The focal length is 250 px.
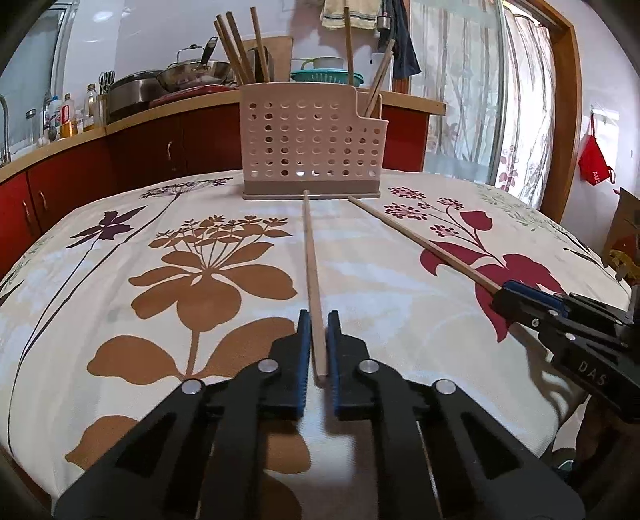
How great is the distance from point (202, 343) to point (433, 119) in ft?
5.016

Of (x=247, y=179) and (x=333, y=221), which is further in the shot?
(x=247, y=179)

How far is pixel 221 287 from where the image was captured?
0.153 m

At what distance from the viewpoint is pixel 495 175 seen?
1206 millimetres

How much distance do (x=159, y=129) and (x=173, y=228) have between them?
2.014ft

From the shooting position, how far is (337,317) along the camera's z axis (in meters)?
0.118

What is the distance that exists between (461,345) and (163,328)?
6.69 inches

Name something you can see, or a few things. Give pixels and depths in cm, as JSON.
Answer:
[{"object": "flowery desk", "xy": [119, 288], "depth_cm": 14.0}, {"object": "pink holder", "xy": [308, 147], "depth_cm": 26.7}]

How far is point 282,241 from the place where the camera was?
20.7 cm

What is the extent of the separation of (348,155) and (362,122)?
0.148ft

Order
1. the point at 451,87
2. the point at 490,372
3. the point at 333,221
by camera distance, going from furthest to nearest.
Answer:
1. the point at 451,87
2. the point at 333,221
3. the point at 490,372

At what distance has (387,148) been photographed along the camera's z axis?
60.8 centimetres

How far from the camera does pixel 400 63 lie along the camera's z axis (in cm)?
78.6

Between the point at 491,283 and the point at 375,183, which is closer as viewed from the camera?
the point at 491,283

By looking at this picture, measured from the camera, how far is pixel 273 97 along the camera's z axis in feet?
0.748

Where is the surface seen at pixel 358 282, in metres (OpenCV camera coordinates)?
(0.026, 0.016, 0.163)

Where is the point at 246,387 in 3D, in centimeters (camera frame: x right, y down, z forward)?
(-2.2, 3.9, 6.6)

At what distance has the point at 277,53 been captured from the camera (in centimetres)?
83.0
